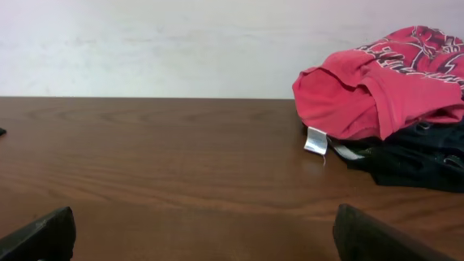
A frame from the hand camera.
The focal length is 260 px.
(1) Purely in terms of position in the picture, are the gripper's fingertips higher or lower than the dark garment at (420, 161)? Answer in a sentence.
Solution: In the picture, the gripper's fingertips appear lower than the dark garment at (420, 161).
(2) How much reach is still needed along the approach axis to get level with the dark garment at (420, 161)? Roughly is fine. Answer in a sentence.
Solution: Looking down the gripper's axis, the fingertips are behind the dark garment at (420, 161) by 20 centimetres.
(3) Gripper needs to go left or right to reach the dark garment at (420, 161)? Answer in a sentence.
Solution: To bring the tool in line with the dark garment at (420, 161), nudge it right.
